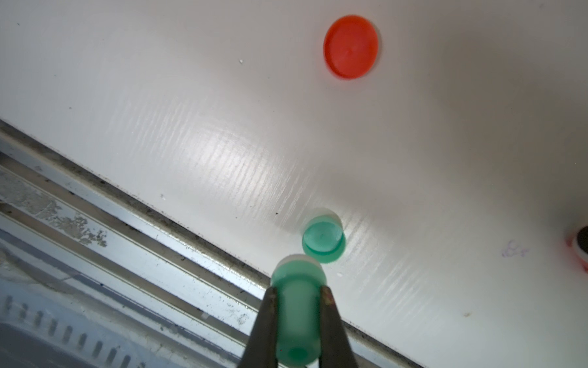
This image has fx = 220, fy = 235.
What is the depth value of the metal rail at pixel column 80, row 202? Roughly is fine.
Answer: approx. 146 mm
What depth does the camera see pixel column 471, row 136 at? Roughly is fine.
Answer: approx. 122 mm
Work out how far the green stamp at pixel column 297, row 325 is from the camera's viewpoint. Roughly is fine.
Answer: approx. 74 mm
